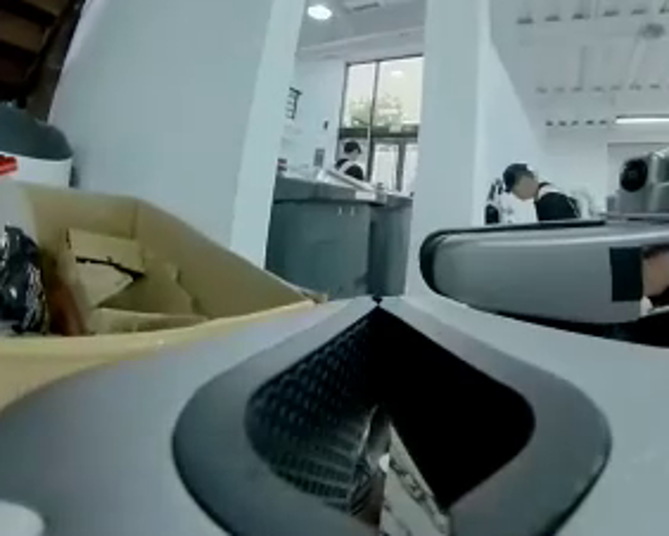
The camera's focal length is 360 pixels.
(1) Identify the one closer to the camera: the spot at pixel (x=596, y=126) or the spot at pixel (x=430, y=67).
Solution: The spot at pixel (x=430, y=67) is the nearer one.
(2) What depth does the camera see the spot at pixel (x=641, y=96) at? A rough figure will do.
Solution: The camera is 313cm from the spot at pixel (x=641, y=96).
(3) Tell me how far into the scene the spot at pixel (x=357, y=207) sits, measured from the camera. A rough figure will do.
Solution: It's 123cm away.
